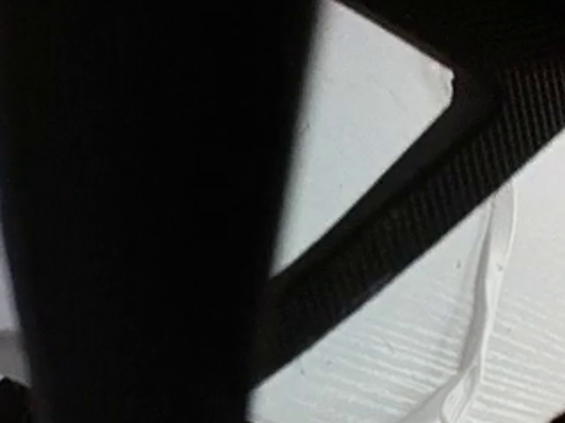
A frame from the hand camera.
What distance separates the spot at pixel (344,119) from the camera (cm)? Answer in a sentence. From the lens, the spot at pixel (344,119) is about 24.0 centimetres away.
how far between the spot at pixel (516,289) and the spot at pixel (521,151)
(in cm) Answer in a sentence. The vector from the spot at pixel (516,289) to the spot at pixel (521,151) has a length of 15.1 centimetres.
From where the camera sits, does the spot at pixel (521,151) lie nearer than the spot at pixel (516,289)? Yes.
